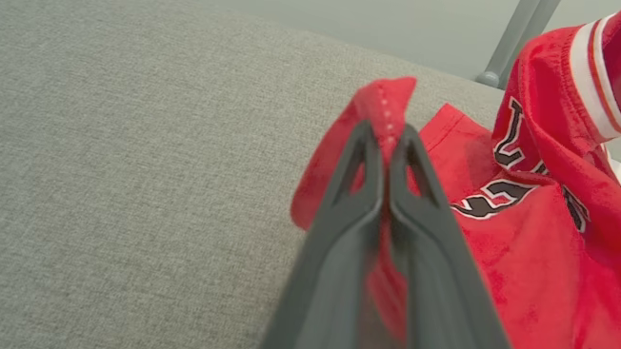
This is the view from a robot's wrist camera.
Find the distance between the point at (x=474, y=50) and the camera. 69.6 centimeters
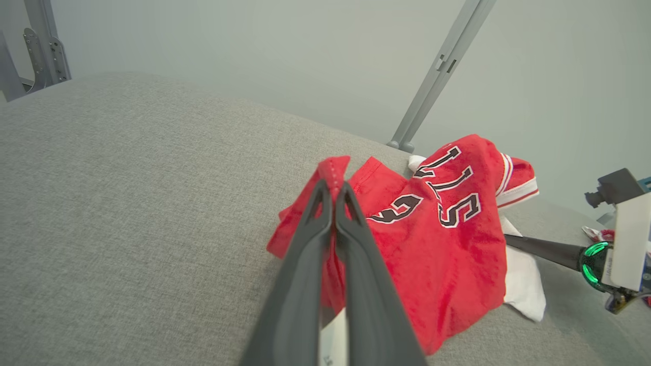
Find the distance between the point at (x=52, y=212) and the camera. 16.3 centimeters
